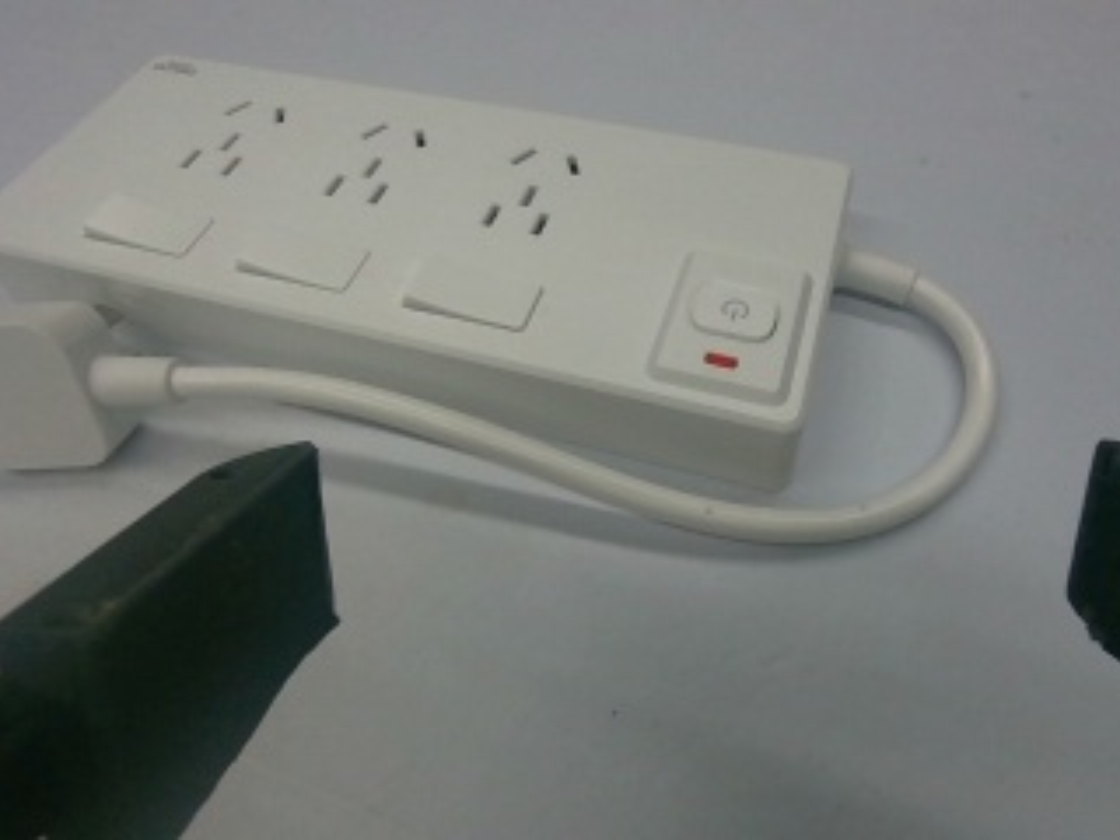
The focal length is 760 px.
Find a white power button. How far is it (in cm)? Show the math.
Position in the image: (736, 313)
Endpoints: (694, 299), (774, 322)
Size in the image = √((774 - 694)² + (322 - 299)²) = 83 px
True size ≈ 1.8 cm
Depth = focal length × true size / size in the image = 760 × 1.8 / 83 = 16.5 cm
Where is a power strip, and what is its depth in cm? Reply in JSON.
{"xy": [558, 271], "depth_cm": 17.8}
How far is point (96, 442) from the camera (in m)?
0.170
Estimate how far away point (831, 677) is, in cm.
14.9
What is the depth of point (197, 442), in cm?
18.3
